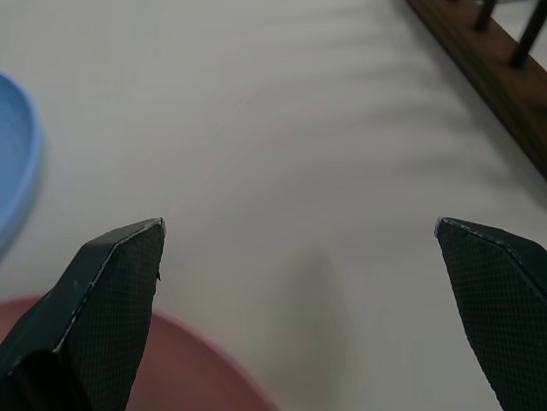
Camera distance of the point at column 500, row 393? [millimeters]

76 mm

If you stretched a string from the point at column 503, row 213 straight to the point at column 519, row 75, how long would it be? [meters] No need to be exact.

0.09 m

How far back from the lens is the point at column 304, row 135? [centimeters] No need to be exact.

20 cm

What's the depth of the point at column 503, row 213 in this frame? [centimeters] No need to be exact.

17 cm

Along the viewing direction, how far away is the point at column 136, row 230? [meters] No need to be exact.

0.09 m

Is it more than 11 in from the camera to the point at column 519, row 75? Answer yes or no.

No

